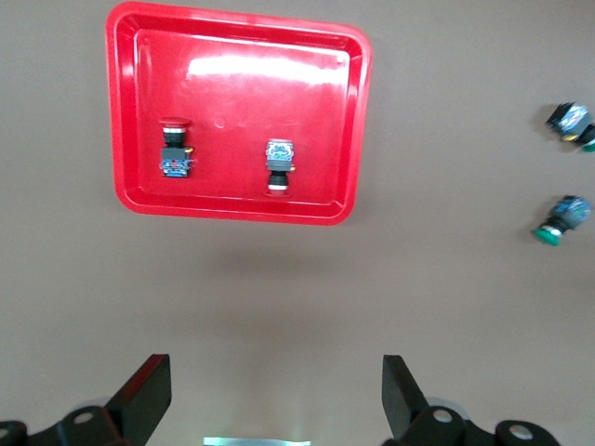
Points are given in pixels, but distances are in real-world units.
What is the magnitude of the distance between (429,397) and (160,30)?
73.2cm

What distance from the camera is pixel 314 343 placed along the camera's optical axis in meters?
0.611

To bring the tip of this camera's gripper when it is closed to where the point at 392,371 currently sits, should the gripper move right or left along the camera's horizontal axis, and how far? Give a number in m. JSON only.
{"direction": "right", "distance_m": 0.045}

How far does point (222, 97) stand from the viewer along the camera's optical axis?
1.611ft

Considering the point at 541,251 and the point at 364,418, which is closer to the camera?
the point at 541,251

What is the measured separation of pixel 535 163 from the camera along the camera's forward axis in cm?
54.5

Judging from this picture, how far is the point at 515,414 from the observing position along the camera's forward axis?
68.3 cm

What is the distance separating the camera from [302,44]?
477 millimetres

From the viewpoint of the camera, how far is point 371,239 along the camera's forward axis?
0.564m

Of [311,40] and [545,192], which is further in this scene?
[545,192]

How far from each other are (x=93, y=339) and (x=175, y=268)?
0.189m

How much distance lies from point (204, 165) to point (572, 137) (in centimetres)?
53.2

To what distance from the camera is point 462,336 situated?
625 mm

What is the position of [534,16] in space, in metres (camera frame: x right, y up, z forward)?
(0.318, 0.287, 0.487)

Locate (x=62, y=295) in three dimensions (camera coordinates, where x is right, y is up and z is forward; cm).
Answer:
(-37.2, -10.8, 55.9)

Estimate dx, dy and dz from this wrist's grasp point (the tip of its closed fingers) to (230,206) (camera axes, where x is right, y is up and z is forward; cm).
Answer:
(-9.0, 9.1, 35.3)

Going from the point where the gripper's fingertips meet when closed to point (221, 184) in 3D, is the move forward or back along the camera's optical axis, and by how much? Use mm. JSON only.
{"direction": "forward", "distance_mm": 361}

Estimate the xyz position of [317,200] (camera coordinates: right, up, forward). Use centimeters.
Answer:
(2.6, 4.0, 54.0)

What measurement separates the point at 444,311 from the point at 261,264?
1.051 ft

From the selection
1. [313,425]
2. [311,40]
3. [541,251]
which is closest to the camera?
[311,40]

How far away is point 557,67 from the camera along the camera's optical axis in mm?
507

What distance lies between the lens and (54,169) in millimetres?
505

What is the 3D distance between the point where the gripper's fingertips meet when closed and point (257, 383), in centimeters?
51.3

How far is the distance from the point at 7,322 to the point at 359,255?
1.856 ft

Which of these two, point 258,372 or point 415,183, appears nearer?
point 415,183

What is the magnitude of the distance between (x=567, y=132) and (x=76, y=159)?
27.60 inches

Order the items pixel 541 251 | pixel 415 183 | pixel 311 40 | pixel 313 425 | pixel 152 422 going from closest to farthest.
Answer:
pixel 152 422, pixel 311 40, pixel 415 183, pixel 541 251, pixel 313 425
